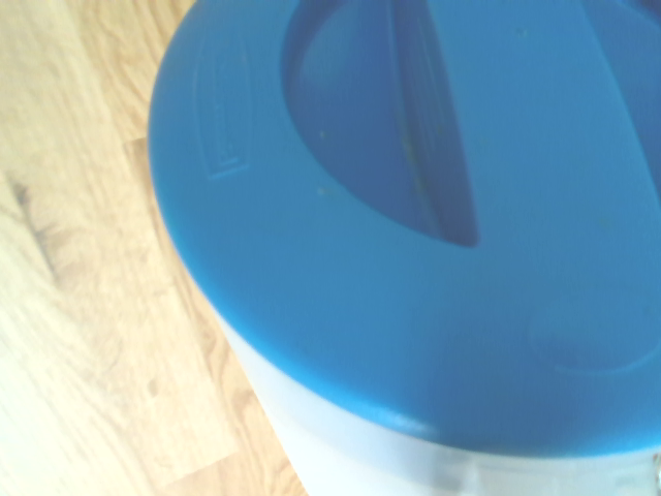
measured depth of the surface at (40, 473): 441 mm
viewer distance to the surface at (30, 457): 432 mm
depth of the surface at (24, 456): 431 mm
Euclidean the surface at (55, 478)–the surface at (24, 456): 31 mm
the surface at (55, 478) z-depth: 448 mm
point-to-point distance the surface at (40, 473)–the surface at (30, 457): 17 mm
